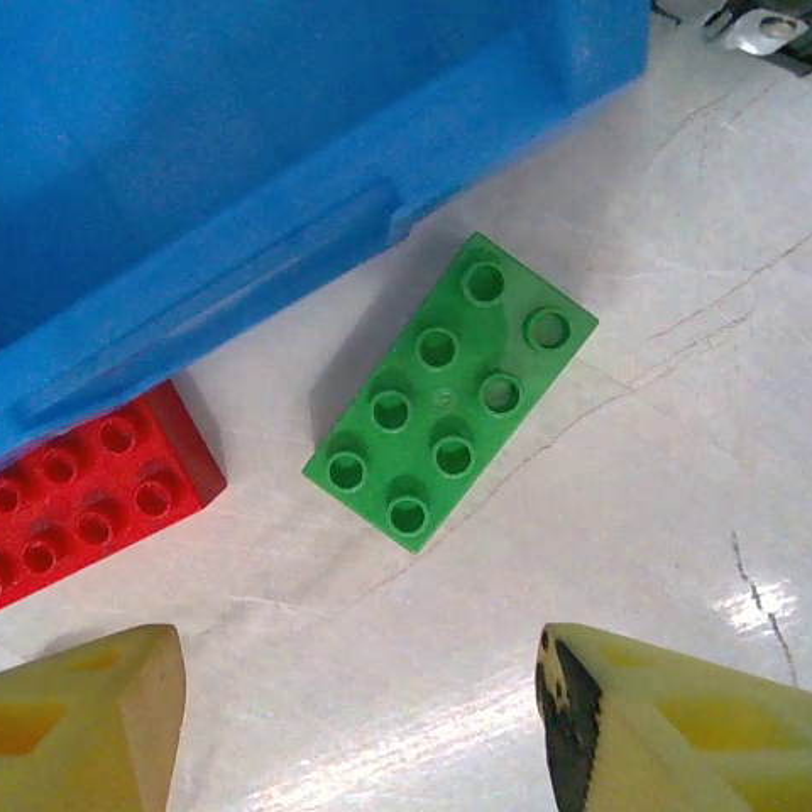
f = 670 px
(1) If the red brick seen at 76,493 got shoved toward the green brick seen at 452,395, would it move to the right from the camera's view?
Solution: yes
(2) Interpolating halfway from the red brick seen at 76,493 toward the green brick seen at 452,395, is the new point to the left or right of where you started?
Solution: right
